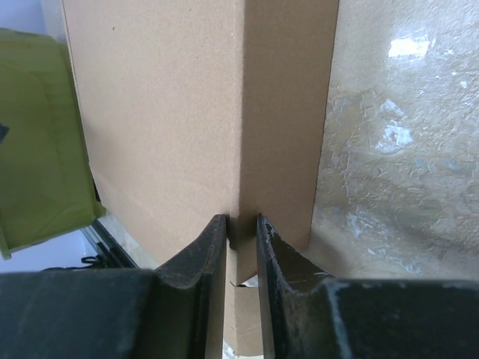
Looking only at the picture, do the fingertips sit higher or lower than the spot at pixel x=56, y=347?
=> Higher.
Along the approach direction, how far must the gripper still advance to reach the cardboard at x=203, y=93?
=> Approx. 3.6 centimetres.
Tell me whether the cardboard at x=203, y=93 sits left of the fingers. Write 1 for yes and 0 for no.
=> 1
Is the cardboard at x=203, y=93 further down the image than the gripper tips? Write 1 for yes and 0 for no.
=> 0.
